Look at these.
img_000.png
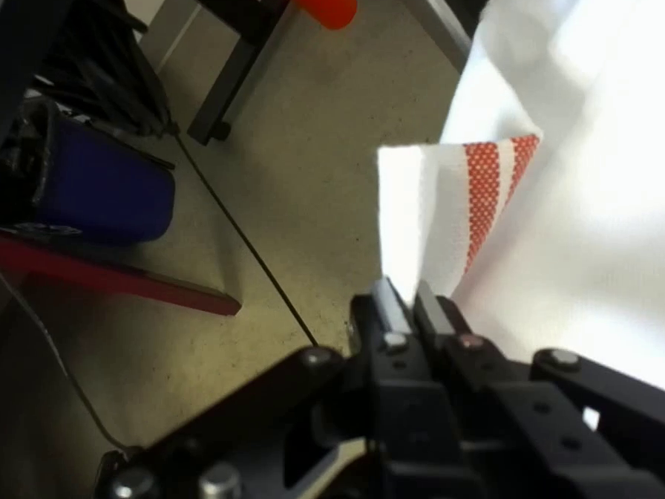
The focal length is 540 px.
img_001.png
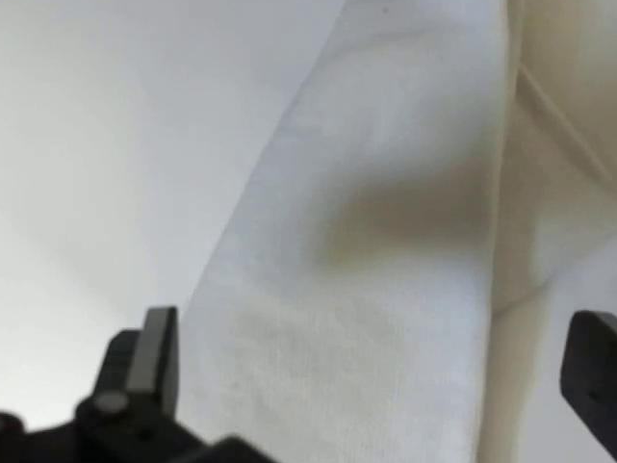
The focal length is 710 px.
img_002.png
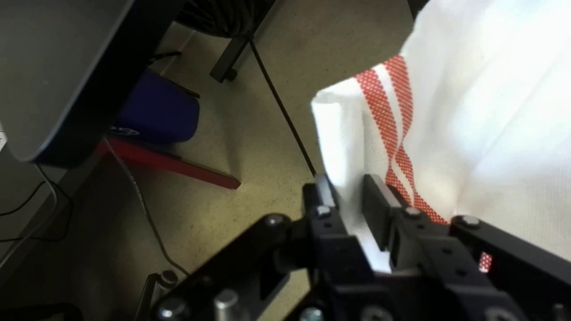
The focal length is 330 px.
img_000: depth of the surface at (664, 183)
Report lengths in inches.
7.7 inches.
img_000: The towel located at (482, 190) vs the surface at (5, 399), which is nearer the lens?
The towel located at (482, 190).
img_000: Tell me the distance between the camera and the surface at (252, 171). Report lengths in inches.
54.4 inches.
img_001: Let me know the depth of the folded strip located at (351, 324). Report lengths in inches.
8.2 inches.
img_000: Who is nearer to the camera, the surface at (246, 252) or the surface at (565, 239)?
The surface at (565, 239).
